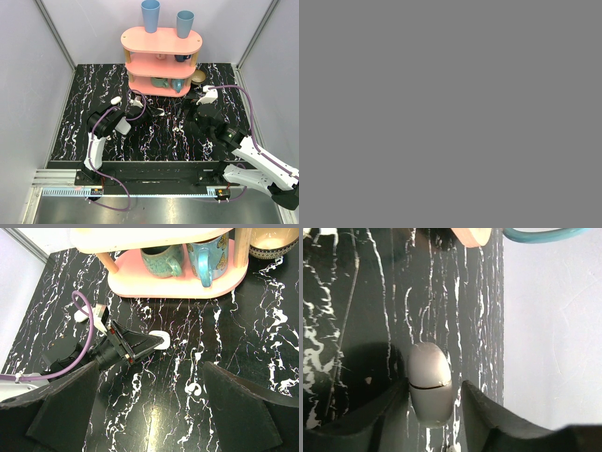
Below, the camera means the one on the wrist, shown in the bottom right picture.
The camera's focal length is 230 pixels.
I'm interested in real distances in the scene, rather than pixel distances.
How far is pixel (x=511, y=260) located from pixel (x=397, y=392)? Roughly 64.3 cm.
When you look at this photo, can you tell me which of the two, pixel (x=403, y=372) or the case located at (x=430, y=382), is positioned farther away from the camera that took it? Pixel (x=403, y=372).
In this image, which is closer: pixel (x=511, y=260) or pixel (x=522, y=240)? Pixel (x=522, y=240).
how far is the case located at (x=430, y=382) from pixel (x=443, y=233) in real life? Roughly 16.4 cm.
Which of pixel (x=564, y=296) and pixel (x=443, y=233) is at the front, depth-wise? Pixel (x=443, y=233).
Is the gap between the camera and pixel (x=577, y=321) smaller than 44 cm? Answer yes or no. No.
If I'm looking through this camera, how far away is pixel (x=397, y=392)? Roughly 11.2 cm.
